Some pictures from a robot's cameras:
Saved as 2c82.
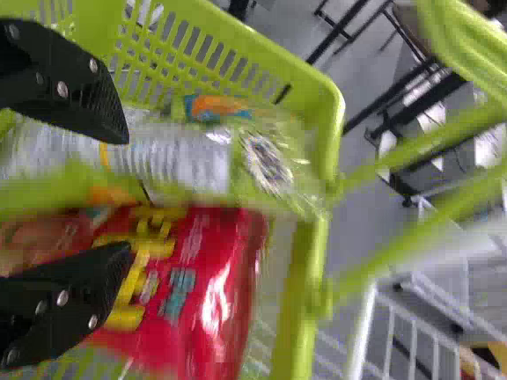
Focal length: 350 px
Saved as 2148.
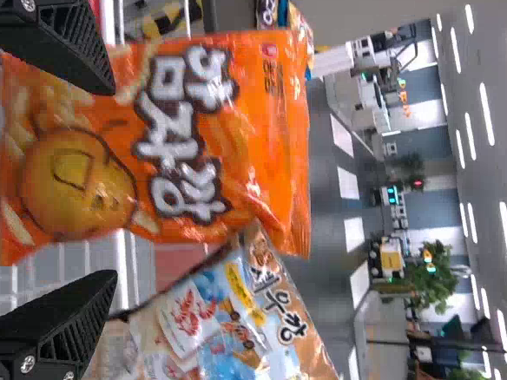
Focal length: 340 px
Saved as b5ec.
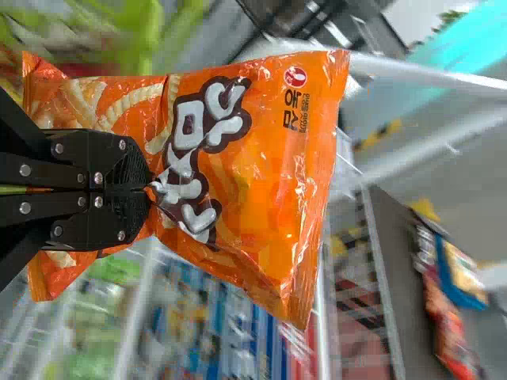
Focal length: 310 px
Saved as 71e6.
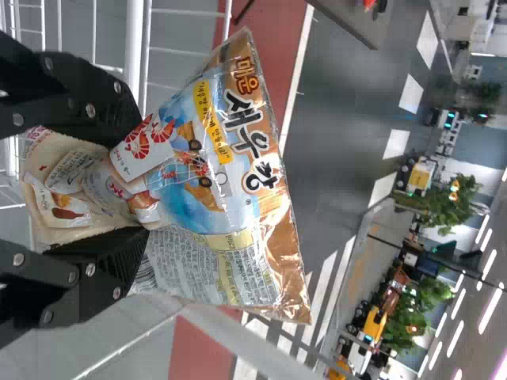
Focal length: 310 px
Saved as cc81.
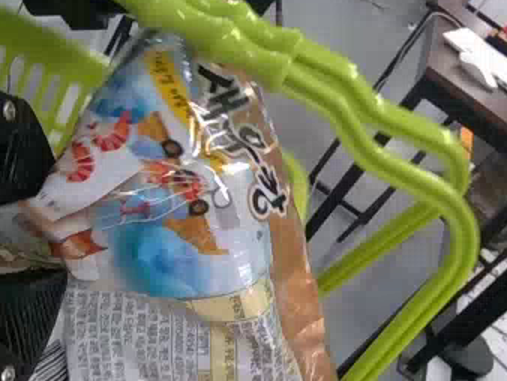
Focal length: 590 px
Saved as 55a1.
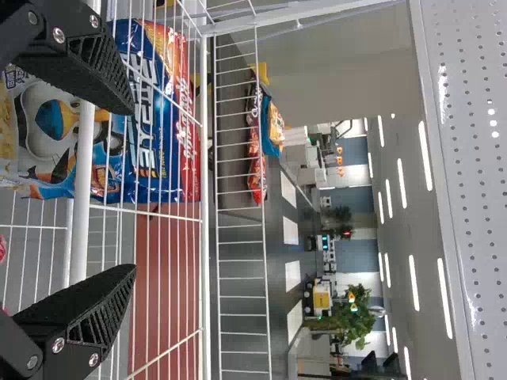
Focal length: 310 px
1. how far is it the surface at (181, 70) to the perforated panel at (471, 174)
0.45 m.
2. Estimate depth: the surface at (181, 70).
0.49 m.
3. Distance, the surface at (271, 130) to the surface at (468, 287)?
1.22 m.
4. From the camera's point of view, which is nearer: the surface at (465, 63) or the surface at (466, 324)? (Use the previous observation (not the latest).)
The surface at (465, 63).
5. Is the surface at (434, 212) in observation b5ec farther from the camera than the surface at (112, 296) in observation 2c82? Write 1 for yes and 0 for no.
1
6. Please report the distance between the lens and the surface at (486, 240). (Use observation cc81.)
1.27 m.
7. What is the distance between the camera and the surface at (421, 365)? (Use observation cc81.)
2.01 m.
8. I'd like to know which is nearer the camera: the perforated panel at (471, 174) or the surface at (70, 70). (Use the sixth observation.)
The surface at (70, 70).
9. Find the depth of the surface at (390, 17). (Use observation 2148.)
1.73 m.
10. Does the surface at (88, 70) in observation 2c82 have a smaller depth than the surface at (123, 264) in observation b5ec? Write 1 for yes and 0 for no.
1
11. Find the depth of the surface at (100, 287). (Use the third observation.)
0.71 m.
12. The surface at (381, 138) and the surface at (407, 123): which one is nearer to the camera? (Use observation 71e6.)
The surface at (381, 138).
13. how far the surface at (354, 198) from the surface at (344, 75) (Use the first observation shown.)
0.87 m.
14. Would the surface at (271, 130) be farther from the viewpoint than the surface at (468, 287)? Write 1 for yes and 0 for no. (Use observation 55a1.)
1
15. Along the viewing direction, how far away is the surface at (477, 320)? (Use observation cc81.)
2.01 m.
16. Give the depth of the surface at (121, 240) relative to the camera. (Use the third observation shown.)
0.15 m.
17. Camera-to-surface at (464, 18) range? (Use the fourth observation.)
5.58 m.
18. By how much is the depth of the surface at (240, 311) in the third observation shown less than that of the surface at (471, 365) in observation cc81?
1.74 m.
